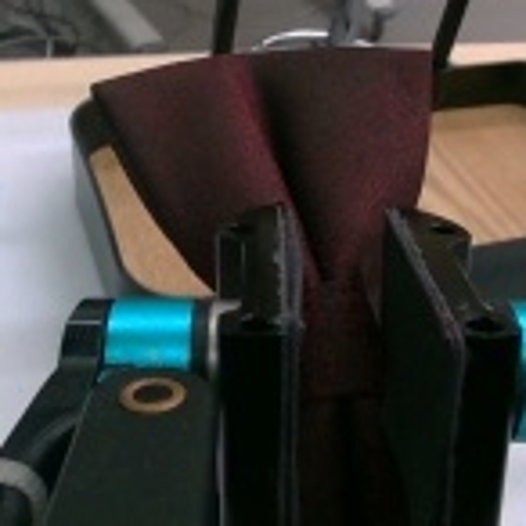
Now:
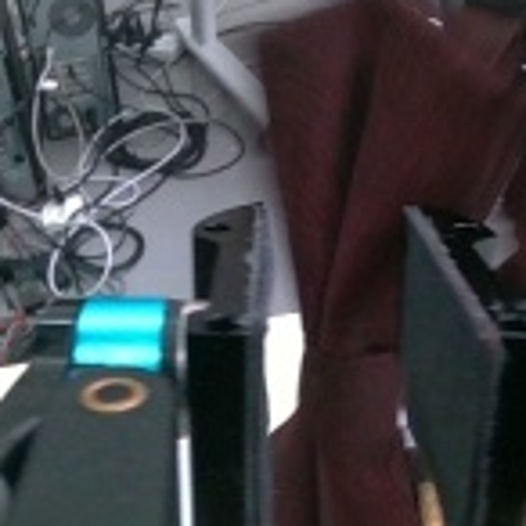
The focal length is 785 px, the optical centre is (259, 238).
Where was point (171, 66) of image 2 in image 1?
out of view
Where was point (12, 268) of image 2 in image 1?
out of view
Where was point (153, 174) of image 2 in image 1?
hidden
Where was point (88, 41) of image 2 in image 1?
out of view
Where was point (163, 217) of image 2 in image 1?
hidden
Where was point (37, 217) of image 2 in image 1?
out of view
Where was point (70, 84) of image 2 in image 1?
out of view
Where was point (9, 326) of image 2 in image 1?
out of view
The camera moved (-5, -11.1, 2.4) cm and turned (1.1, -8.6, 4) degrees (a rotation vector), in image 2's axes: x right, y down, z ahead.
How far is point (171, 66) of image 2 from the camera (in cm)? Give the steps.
Same point in image 1: out of view, so can't triangulate
Depth by eye ≈ 183.7 cm
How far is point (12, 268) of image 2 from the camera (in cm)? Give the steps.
Same point in image 1: out of view, so can't triangulate
Depth by eye ≈ 133.8 cm
